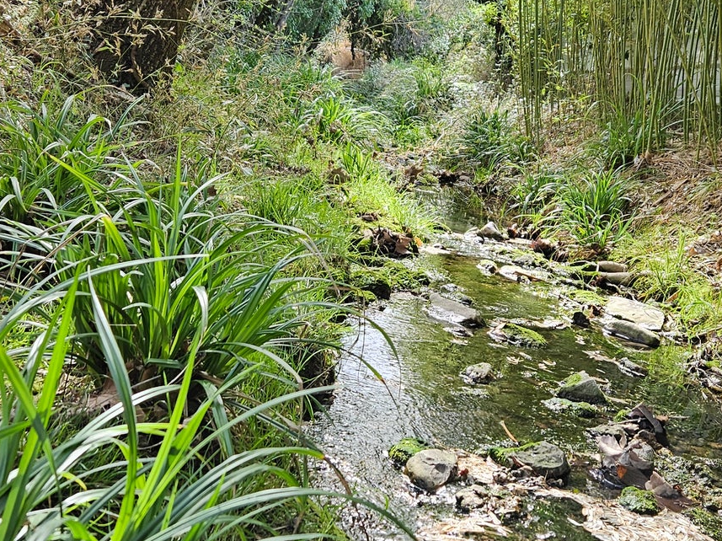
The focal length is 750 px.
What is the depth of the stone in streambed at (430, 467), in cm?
200.4
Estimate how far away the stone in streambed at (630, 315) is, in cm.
377.5
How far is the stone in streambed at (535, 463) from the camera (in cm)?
215.8
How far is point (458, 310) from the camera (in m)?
3.48
